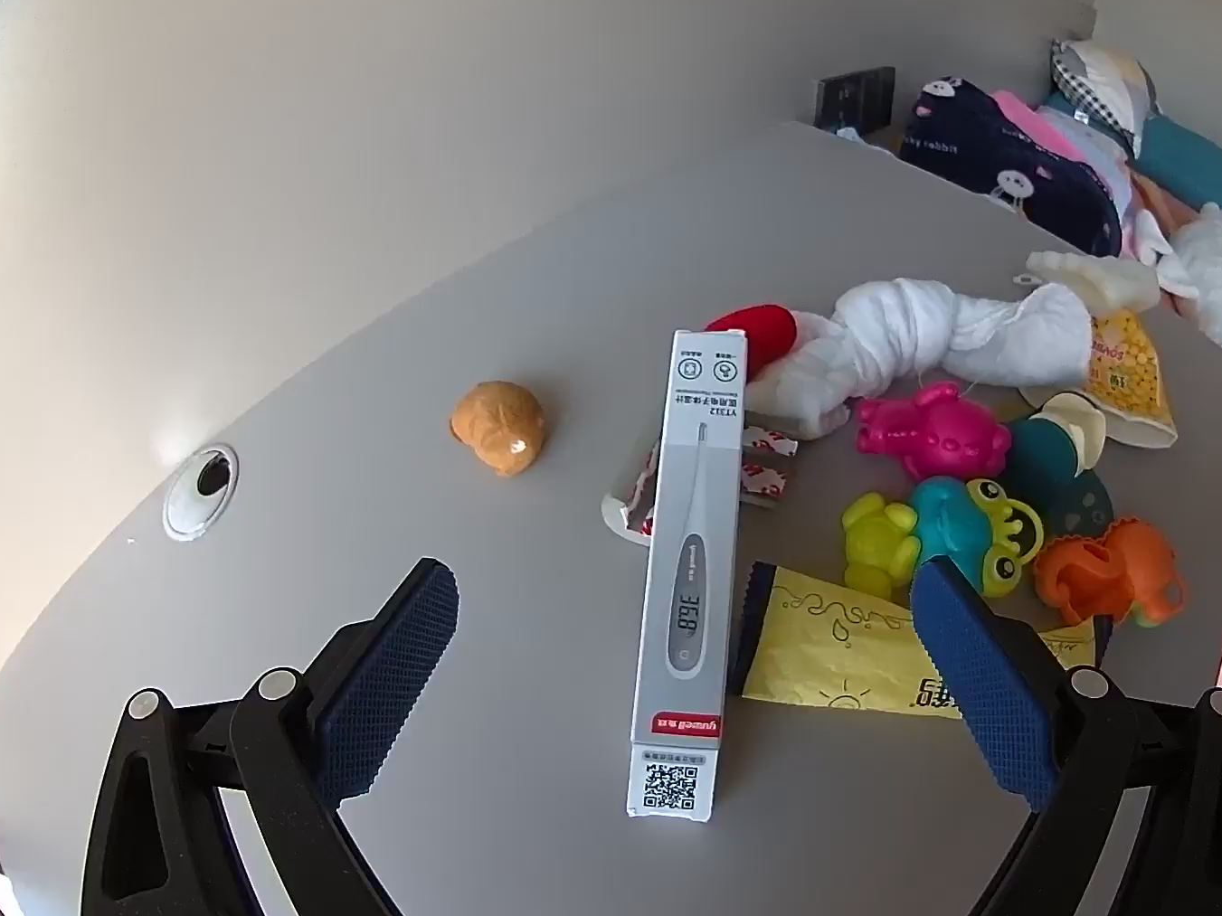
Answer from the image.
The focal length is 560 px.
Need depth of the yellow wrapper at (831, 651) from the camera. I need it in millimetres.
169mm
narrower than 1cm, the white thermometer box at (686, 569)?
no
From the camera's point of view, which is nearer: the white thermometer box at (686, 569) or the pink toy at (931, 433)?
the white thermometer box
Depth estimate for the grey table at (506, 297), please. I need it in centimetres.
31.8cm
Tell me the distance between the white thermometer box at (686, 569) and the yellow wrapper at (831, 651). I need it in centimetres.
5.7cm
